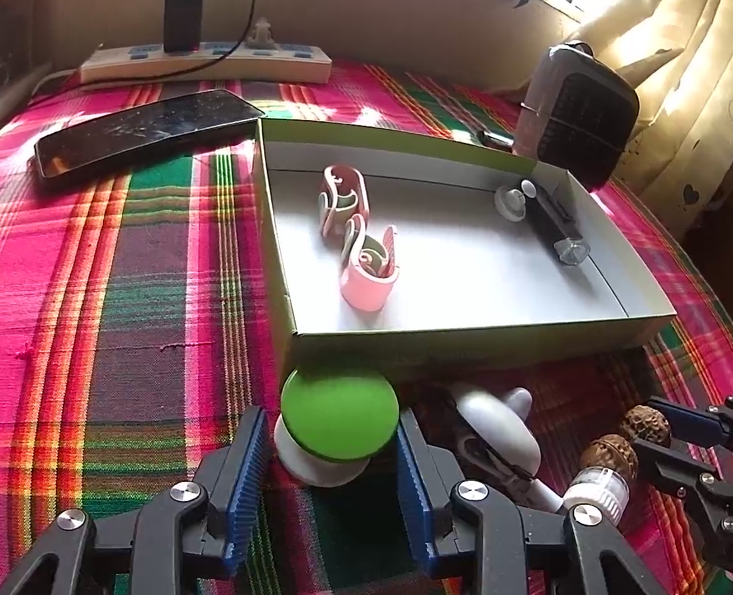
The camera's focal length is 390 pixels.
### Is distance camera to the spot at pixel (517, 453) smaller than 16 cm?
yes

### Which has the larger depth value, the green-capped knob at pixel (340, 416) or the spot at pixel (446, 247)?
the spot at pixel (446, 247)

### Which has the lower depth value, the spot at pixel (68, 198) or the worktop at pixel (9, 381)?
the worktop at pixel (9, 381)

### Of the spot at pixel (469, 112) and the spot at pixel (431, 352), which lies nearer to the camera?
the spot at pixel (431, 352)

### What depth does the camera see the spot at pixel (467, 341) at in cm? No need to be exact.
13 cm

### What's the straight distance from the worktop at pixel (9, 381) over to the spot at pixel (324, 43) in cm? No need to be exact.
53 cm

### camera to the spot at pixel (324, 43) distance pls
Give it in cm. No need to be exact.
46 cm

